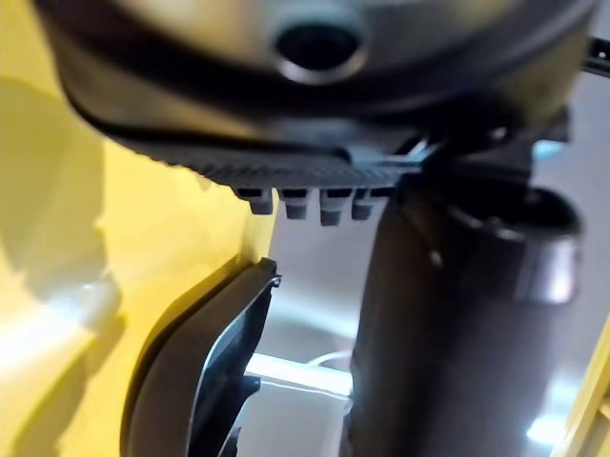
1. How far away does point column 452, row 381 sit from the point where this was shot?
around 4.7 cm
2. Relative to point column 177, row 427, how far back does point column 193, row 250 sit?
around 4.9 cm
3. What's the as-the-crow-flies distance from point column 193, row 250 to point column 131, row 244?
around 7.5 cm
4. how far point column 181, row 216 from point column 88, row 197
around 7.5 cm
